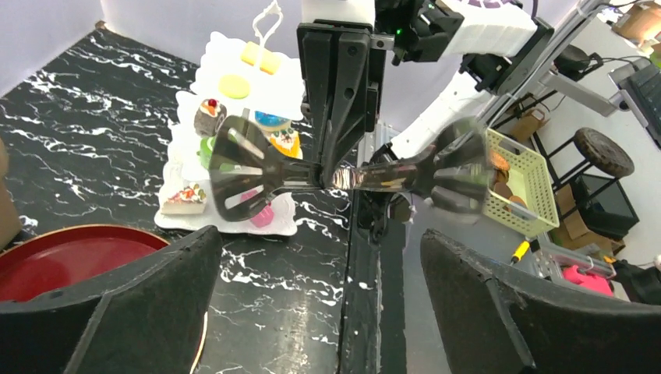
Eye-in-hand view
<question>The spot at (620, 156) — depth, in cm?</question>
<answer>179.9</answer>
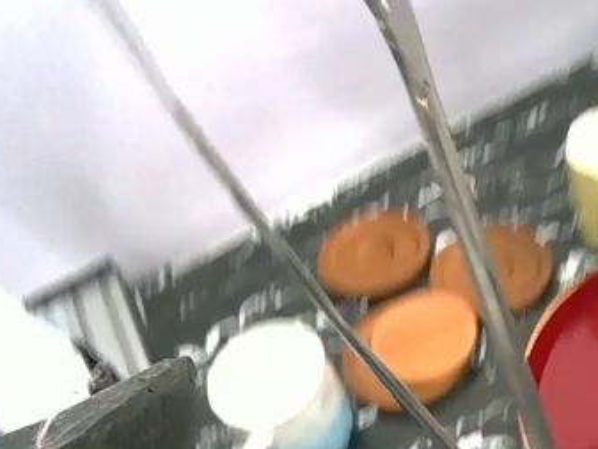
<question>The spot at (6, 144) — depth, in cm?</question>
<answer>75.1</answer>
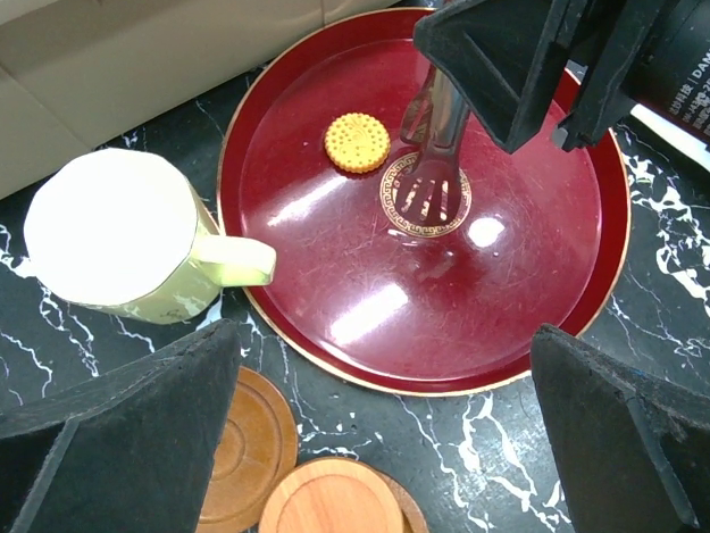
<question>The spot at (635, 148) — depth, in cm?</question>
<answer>39.1</answer>
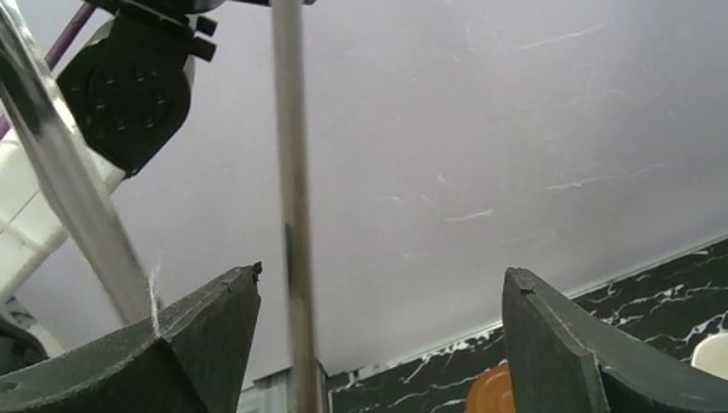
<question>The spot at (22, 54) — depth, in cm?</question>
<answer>15.6</answer>
